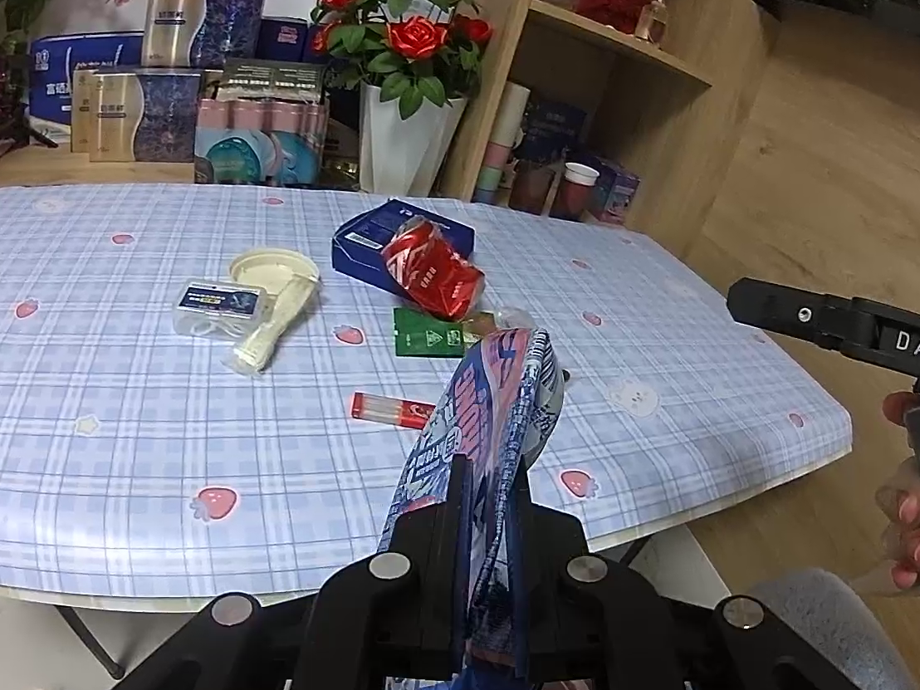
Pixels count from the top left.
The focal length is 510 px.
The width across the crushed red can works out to 9.7 cm.
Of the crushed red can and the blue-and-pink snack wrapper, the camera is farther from the crushed red can.
